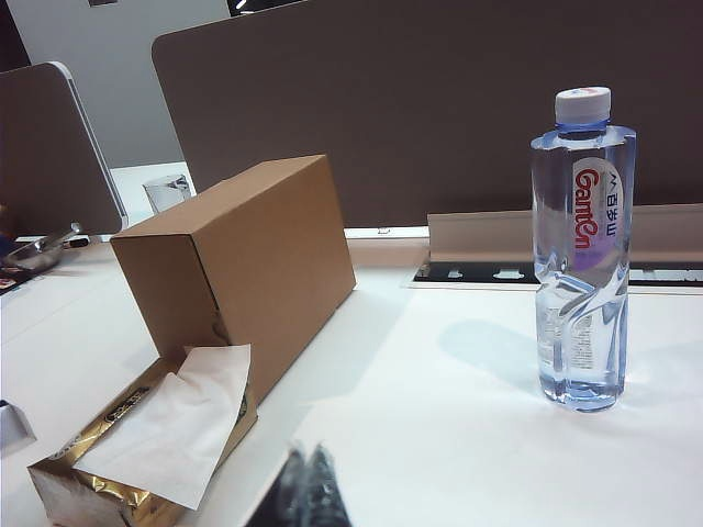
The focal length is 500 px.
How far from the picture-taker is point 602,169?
0.987 ft

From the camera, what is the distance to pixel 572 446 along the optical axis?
354mm

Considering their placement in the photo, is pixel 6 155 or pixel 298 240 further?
pixel 6 155

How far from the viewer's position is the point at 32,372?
1.988 feet

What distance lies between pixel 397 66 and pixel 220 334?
0.410 metres

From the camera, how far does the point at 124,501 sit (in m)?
0.318

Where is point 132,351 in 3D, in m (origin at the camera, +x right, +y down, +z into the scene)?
(-0.272, 0.109, 0.605)

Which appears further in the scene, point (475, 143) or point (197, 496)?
point (475, 143)

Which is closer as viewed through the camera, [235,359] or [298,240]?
[235,359]

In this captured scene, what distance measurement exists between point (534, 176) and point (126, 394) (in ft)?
1.153

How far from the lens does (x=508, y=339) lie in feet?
1.582

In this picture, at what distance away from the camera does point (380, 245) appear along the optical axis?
76.3 centimetres

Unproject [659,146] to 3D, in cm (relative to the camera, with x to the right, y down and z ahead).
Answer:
(34.5, -13.2, 57.5)

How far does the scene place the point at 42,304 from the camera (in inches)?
31.76

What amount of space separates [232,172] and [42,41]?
216.8 cm

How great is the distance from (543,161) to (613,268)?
86mm

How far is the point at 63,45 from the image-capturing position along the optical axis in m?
2.287
